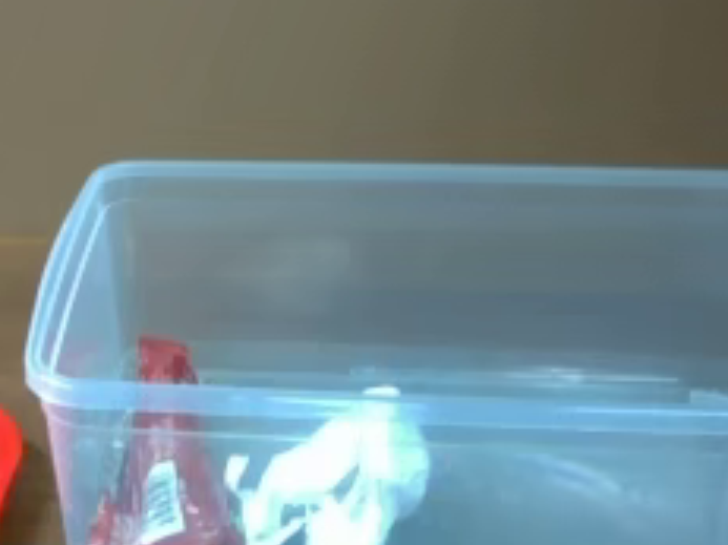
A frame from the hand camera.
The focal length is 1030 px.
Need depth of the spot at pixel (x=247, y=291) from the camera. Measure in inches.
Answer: 18.1 in
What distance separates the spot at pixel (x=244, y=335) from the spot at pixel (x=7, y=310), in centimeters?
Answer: 14.2 cm
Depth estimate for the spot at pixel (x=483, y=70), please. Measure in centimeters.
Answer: 61.5 cm
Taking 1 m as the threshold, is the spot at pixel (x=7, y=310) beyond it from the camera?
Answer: no
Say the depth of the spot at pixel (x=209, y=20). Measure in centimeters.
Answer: 57.5 cm
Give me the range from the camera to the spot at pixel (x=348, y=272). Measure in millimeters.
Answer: 461 mm
